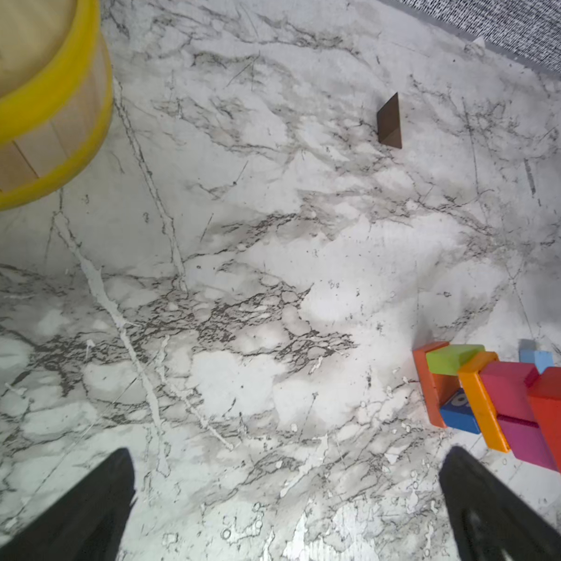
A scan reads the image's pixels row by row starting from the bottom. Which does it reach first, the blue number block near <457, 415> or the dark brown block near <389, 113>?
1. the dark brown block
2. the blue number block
2
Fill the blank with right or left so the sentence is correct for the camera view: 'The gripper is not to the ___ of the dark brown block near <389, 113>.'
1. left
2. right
2
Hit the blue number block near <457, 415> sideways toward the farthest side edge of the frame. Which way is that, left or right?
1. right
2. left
2
